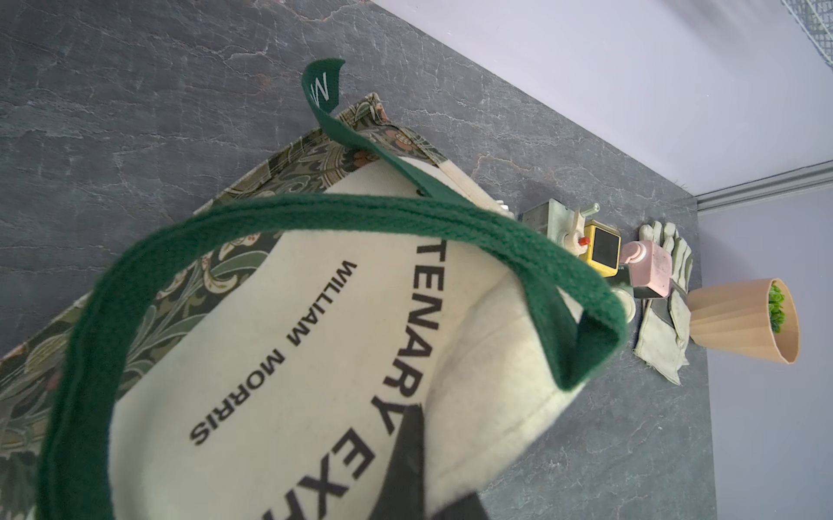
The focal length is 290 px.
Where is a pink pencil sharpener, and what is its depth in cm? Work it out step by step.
Pixel: (646, 257)
Endpoints: (646, 240), (646, 297)
Span in pixels = 297 − 240 = 57 px
Real span ≈ 8.9 cm
Depth = focal length × real span / span in pixels = 290 × 8.9 / 57 = 45.3 cm
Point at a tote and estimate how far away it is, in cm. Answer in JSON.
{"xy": [400, 304], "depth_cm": 11.2}
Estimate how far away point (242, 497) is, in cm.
9.7
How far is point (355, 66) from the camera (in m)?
0.342
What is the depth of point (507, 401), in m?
0.075
